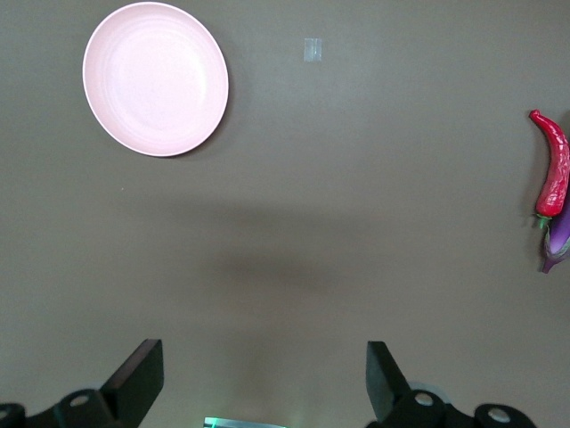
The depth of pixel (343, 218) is 53.8 cm.
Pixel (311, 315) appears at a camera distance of 57.7 cm.
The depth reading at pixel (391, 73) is 48.7 cm.
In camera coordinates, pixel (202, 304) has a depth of 57.4 cm.
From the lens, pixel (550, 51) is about 47.9 cm away.
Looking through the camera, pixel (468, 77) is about 48.8 cm away.
